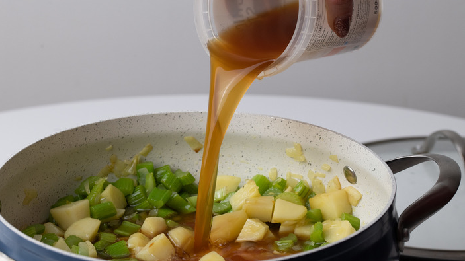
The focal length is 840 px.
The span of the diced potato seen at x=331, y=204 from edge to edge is 23 mm.
